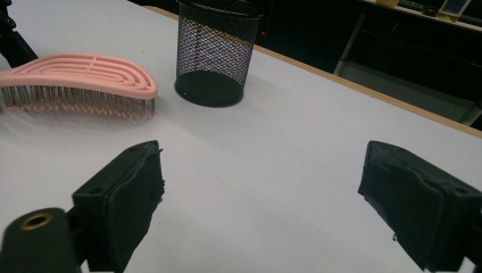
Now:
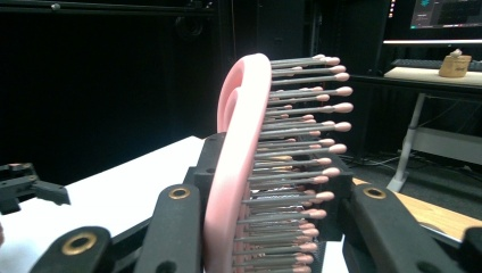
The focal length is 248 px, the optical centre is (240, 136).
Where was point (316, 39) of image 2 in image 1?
out of view
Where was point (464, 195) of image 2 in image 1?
hidden
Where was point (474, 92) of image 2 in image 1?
[399, 17]
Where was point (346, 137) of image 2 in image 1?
hidden
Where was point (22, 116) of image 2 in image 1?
out of view
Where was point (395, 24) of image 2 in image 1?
out of view
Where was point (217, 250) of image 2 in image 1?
moved
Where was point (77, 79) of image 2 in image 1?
out of view
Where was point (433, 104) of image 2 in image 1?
[364, 40]
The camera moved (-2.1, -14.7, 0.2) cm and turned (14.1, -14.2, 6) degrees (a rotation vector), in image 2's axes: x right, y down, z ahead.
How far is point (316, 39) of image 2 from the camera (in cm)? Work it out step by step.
Same point in image 1: out of view, so can't triangulate
Depth ~ 187.1 cm
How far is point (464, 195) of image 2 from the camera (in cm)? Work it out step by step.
Same point in image 1: hidden, so can't triangulate
Depth ~ 149.4 cm
